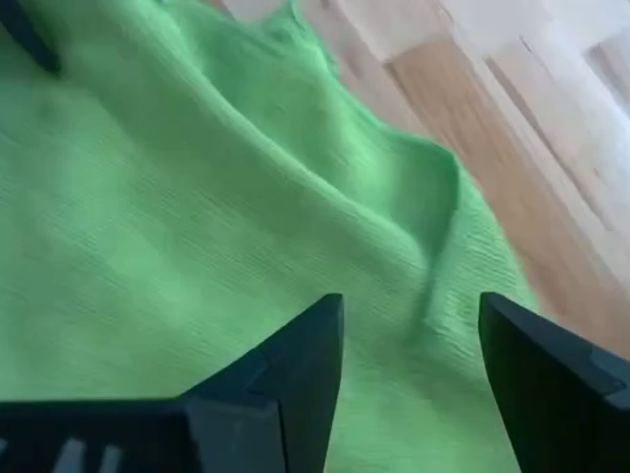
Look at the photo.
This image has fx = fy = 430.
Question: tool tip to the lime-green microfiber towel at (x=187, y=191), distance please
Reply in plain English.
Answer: The gap is 11.2 centimeters.

